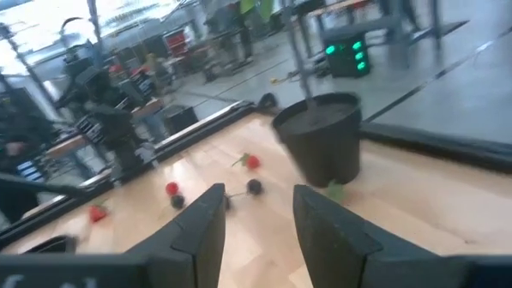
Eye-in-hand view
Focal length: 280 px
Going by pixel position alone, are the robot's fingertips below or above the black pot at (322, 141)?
The robot's fingertips appear below the black pot at (322, 141) in the photo.
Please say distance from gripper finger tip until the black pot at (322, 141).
9.6 inches in a straight line.
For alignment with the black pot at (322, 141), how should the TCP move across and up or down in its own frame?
The gripper should go 3.5 inches right and 1.8 inches down.
